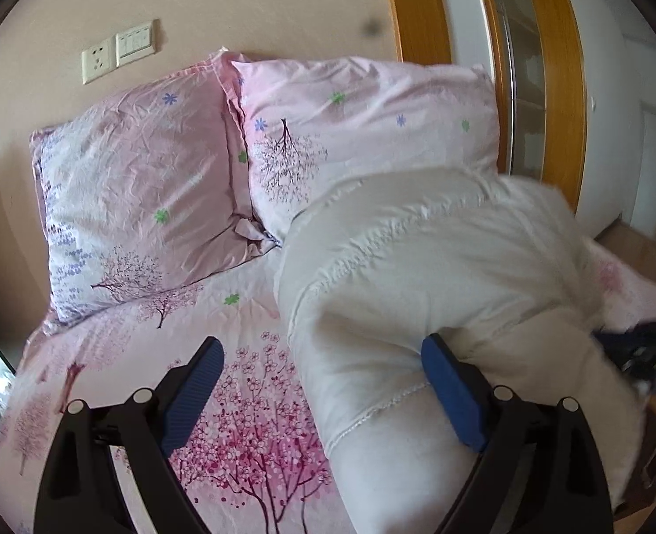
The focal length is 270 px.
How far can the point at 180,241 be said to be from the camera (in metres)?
0.364

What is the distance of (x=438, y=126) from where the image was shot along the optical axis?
385mm

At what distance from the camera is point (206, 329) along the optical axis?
30.9cm

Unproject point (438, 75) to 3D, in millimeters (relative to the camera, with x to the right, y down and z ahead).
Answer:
(197, -339, 360)

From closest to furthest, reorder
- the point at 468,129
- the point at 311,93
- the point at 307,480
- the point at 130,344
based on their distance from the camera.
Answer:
the point at 307,480, the point at 130,344, the point at 311,93, the point at 468,129

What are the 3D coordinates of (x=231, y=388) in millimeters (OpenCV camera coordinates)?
(-94, 119, 234)

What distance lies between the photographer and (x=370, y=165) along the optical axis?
0.402 metres

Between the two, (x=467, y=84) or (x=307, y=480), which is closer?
(x=307, y=480)

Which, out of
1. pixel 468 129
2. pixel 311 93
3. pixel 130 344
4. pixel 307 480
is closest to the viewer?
pixel 307 480

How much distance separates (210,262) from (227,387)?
0.229m

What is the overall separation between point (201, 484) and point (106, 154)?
1.523 feet

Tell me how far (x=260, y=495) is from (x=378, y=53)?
2.360ft

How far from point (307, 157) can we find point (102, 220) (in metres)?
0.349

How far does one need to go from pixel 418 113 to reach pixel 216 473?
1.750 ft

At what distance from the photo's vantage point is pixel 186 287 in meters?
0.391

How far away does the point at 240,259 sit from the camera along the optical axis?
1.409 feet

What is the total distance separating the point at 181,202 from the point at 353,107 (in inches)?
12.05

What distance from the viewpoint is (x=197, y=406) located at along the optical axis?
7.9 cm

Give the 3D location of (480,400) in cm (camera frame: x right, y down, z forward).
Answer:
(4.8, 4.1, 6.7)

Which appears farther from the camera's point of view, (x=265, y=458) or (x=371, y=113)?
(x=371, y=113)

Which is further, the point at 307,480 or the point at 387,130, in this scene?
the point at 387,130

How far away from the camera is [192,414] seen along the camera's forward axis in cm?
7.5

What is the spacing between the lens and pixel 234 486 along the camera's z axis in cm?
15.1
